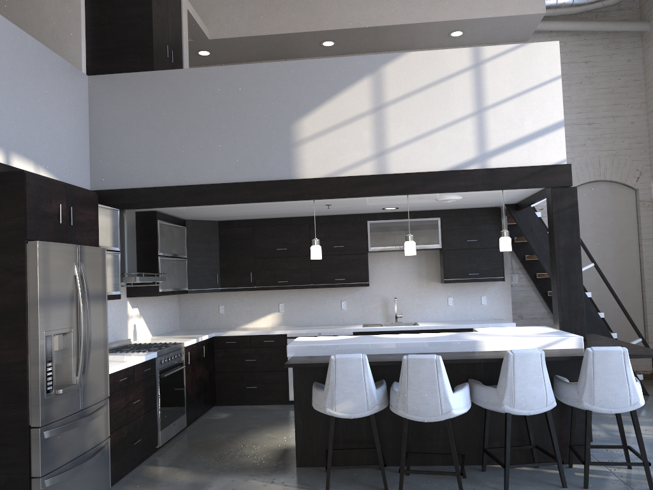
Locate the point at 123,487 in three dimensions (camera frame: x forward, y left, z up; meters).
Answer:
(4.17, 1.50, -1.72)

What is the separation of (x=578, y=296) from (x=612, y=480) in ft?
5.08

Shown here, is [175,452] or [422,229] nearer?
[175,452]

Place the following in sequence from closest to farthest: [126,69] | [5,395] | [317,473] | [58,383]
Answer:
[5,395]
[58,383]
[317,473]
[126,69]

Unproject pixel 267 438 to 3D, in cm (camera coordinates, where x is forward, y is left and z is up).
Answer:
(535, 56, -174)

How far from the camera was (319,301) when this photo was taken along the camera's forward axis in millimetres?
7418

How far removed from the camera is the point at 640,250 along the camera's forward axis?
753 cm

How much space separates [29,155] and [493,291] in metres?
5.41

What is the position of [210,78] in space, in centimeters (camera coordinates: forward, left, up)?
(527, 108, 163)

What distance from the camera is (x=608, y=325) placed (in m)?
7.38

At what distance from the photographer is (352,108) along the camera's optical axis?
16.9 feet

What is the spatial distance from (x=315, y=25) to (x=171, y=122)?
2.81 metres

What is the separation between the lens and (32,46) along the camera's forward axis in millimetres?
4501

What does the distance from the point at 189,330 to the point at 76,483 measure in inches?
150

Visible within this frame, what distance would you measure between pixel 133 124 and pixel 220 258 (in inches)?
92.0

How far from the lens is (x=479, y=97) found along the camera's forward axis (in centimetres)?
504

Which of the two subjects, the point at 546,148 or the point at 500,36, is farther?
the point at 500,36

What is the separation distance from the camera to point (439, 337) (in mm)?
4678

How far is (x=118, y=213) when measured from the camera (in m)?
5.11

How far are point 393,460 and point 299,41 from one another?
541 centimetres

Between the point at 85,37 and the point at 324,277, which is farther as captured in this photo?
the point at 324,277

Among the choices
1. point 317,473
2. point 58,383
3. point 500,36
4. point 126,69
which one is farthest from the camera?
point 500,36

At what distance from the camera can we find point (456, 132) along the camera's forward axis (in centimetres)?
504
